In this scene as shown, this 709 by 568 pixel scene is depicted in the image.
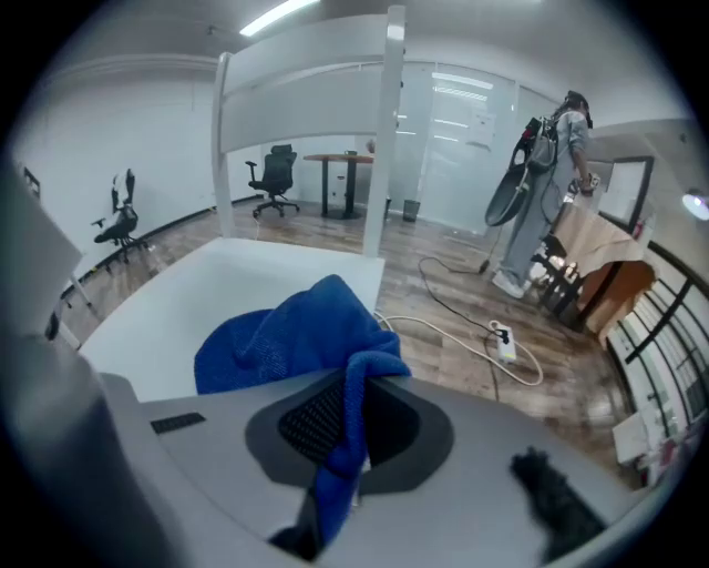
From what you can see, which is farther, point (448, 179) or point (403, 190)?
point (403, 190)

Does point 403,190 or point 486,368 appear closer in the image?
point 486,368

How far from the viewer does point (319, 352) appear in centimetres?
11.0

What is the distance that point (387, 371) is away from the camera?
0.095m

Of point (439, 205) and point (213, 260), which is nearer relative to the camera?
point (213, 260)

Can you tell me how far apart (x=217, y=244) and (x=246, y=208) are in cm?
304.9

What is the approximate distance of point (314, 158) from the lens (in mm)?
1543

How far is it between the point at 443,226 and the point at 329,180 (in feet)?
6.392

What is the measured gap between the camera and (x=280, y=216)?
2.003 metres

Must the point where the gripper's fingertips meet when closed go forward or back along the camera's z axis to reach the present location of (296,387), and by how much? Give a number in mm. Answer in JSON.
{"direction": "back", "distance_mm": 34}

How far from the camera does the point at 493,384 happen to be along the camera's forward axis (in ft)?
1.605

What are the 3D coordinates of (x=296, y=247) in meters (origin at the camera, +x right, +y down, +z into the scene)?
(-0.111, -0.069, 0.289)

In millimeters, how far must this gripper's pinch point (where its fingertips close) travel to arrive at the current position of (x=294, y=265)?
182

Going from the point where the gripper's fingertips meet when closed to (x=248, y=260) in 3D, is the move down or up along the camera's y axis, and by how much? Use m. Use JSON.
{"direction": "up", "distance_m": 0.096}

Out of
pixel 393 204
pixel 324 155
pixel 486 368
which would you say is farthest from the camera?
pixel 393 204

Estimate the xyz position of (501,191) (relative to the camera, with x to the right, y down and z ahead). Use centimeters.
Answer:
(101.9, -67.0, 86.7)

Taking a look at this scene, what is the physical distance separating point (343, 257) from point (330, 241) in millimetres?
1218

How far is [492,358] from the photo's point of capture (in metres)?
0.576

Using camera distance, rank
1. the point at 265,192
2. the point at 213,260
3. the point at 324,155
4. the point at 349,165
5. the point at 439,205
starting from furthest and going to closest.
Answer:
the point at 265,192 → the point at 439,205 → the point at 349,165 → the point at 324,155 → the point at 213,260

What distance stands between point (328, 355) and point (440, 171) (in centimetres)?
271.8

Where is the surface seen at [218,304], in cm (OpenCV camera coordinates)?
(-16.9, 2.3, 16.9)

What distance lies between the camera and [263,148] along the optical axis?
269.0cm

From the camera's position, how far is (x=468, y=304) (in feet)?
2.805

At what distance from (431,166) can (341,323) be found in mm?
2697

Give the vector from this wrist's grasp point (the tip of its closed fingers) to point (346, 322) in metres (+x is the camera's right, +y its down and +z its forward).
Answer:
(-0.001, -0.028, 0.008)

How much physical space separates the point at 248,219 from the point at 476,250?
111.87 inches

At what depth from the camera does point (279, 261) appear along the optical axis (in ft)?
0.818
